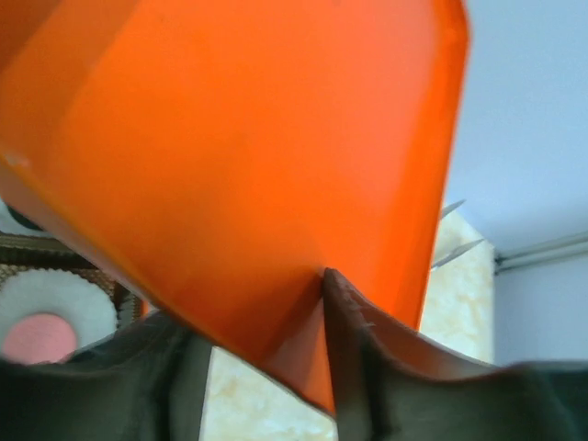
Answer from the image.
[request] For this image, determine the depth of point column 42, row 163.
[reply] ~79mm
[request] Which is closer: point column 236, row 366, point column 39, row 62?
[reply] point column 39, row 62
[request] Is it point column 489, row 205 or point column 164, row 389 that's farther from the camera?
[reply] point column 489, row 205
[request] Tell me if point column 257, row 363 is nearer to the camera than 190mm. (yes/no)
[reply] yes
